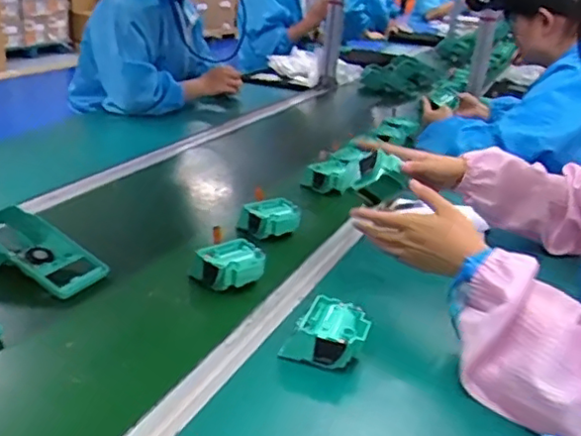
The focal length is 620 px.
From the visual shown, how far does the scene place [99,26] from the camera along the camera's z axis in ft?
5.080

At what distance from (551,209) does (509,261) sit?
322 millimetres

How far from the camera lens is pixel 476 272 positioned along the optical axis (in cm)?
64.8

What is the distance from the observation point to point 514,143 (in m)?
1.231

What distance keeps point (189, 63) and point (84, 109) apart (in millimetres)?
311

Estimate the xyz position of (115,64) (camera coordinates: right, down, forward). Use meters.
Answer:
(-0.425, -0.371, 1.494)

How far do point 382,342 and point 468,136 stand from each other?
70.2cm

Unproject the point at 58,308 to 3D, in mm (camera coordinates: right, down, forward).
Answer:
(-261, 102, 691)

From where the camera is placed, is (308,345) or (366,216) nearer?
(308,345)

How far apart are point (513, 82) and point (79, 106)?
163.1cm

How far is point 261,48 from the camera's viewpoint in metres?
2.714

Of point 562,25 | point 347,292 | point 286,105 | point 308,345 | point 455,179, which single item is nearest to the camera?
point 308,345

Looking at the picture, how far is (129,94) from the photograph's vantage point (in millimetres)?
1498

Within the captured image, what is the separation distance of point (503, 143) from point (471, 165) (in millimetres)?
391

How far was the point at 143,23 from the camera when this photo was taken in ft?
4.965

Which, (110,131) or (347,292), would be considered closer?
(347,292)

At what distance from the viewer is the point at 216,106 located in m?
1.686

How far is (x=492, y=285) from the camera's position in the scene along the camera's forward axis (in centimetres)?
62.4

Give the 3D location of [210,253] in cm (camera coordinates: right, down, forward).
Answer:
(-10.2, 4.5, 78.9)

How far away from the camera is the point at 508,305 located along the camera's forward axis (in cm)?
59.0

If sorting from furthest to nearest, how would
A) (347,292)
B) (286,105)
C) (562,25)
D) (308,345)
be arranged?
(286,105)
(562,25)
(347,292)
(308,345)

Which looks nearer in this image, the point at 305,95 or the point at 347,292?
the point at 347,292

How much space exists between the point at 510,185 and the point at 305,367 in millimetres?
449
